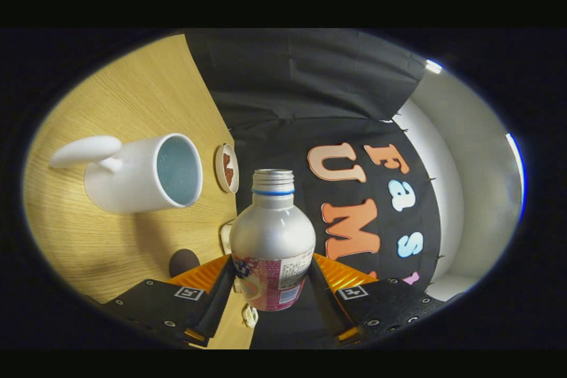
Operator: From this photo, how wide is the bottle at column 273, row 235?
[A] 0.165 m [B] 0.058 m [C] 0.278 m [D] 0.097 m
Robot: [B]
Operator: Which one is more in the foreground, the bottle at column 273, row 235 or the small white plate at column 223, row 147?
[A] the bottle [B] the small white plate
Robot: [A]
